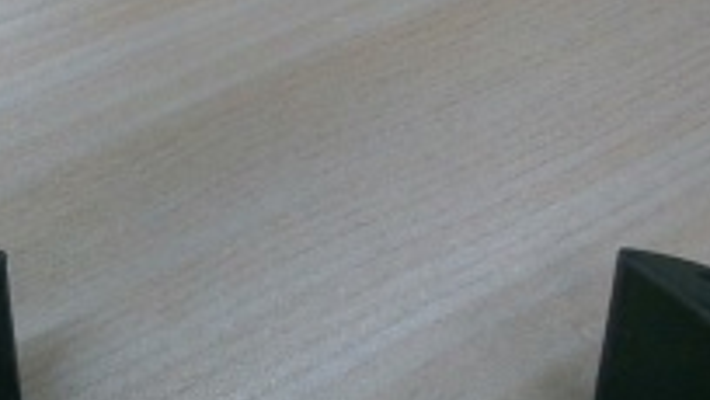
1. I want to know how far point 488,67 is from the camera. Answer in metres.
approximately 0.14 m
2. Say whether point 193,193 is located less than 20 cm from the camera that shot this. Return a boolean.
true
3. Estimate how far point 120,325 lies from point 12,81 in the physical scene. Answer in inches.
approximately 2 in
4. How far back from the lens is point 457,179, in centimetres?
approximately 13 cm
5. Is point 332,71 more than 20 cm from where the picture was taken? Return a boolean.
false
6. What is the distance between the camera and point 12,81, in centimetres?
approximately 13 cm
